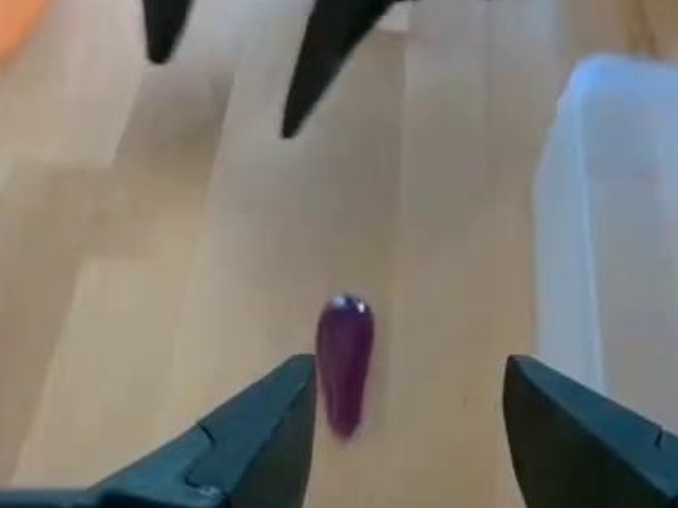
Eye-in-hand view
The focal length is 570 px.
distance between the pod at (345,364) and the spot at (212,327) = 2.5 in
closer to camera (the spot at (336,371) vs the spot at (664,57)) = The spot at (336,371)
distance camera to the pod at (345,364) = 8.9 in
